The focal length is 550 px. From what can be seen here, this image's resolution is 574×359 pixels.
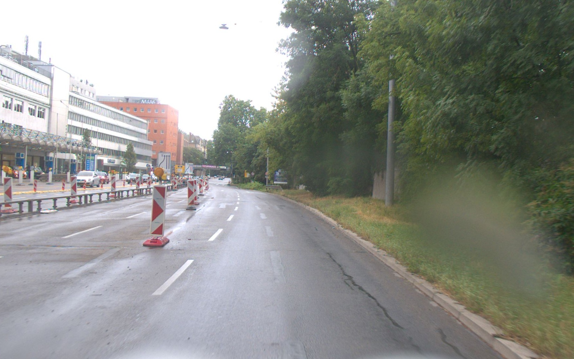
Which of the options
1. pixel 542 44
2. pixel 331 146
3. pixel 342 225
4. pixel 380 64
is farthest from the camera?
pixel 331 146

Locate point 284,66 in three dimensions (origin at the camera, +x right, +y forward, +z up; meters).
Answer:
(-0.15, 33.22, 6.45)

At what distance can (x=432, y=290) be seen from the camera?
7492 millimetres

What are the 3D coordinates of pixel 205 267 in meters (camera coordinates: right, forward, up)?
(-1.40, 9.61, -1.44)

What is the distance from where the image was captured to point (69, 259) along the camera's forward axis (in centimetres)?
1027

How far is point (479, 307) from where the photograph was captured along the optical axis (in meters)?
6.39

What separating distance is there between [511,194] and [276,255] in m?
4.70

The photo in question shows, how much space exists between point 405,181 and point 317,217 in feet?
13.4

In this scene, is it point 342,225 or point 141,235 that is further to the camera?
point 342,225

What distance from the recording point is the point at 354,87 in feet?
92.6

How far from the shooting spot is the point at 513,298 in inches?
250

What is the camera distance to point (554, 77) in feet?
41.0

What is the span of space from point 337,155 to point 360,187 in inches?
167

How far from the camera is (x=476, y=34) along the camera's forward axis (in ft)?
35.9

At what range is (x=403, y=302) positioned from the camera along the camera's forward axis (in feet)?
23.0

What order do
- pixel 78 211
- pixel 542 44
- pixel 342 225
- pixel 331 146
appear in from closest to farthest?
pixel 542 44 < pixel 342 225 < pixel 78 211 < pixel 331 146

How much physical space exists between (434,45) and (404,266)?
4.66 meters

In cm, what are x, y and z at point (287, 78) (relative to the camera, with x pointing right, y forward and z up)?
(1, 3578, 623)

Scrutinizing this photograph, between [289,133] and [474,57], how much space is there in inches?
1197

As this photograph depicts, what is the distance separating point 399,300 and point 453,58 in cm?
638

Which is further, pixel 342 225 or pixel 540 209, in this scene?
pixel 342 225

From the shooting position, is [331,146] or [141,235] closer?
[141,235]

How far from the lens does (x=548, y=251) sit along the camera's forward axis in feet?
27.3
